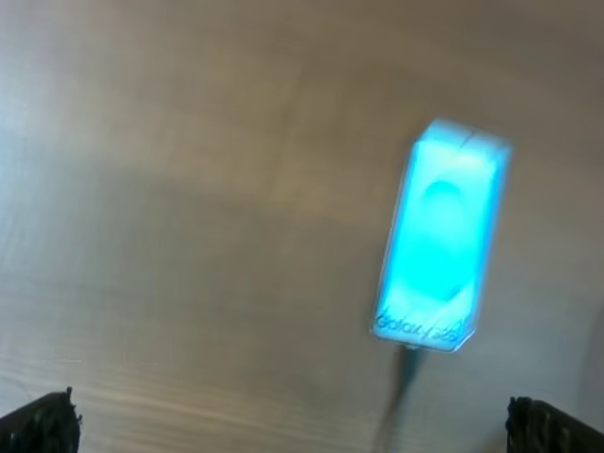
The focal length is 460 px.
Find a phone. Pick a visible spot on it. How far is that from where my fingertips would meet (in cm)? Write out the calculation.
Where the fingertips would meet: pixel (297, 421), depth ~ 9.5 cm
Phone: pixel (438, 248), depth ~ 32.6 cm
Forward = object depth - fingertip depth = 32.6 - 9.5 = 23.1 cm
Right of the fingertips ~ 9.7 cm
Down from the fingertips ~ -4.0 cm
Distance = sqrt(forward**2 + right**2 + down**2) = sqrt(23.1**2 + 9.7**2 + (-4.0)**2) = 25.4 cm
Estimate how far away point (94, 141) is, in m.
0.28
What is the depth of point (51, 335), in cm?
27.8
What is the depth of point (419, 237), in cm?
32.5
